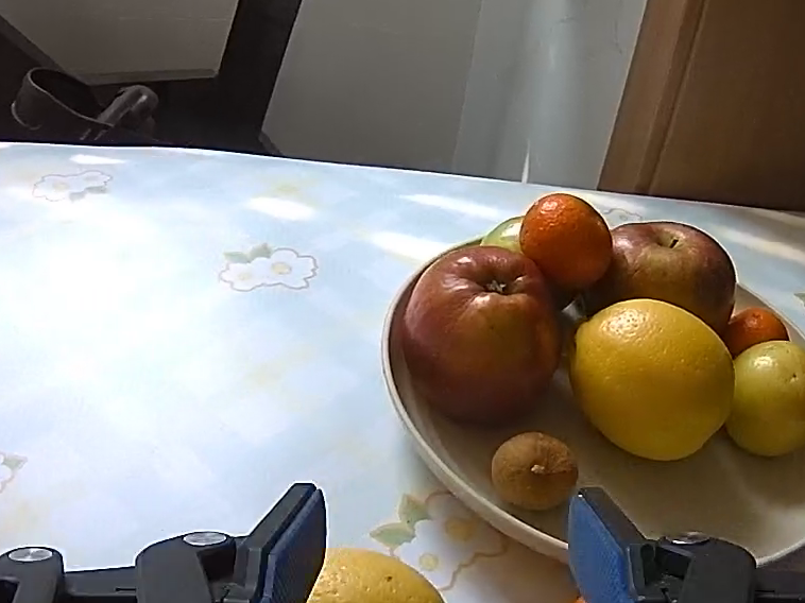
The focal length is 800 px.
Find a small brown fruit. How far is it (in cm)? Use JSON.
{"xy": [534, 469], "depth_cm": 25.4}
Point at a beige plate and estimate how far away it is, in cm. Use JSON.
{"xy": [734, 499], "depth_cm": 28.7}
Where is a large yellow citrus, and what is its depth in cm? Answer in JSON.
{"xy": [654, 377], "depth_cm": 26.6}
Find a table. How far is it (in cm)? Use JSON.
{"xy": [33, 340], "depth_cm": 30.2}
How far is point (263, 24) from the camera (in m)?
0.727
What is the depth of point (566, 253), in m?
0.298
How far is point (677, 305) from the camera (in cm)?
28.7
